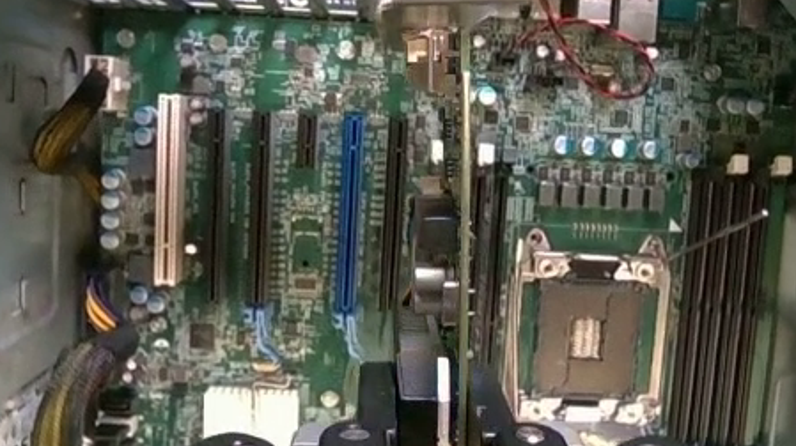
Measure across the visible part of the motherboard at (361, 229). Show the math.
True size ≈ 31.7 cm
Edges: (100, 240), (778, 214)
Apparent size = sqrt((778 - 100)^2 + (240 - 214)^2) = 678 px
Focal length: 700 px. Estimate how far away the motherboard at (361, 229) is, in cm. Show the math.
Distance = focal length * true size / apparent size = 700 * 31.7 / 678 = 32.7 cm
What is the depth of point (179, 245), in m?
0.320
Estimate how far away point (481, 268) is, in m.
0.327
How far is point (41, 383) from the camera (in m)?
0.293
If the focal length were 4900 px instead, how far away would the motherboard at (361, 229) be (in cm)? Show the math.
Distance = focal length * true size / apparent size = 4900 * 31.7 / 678 = 229.1 cm
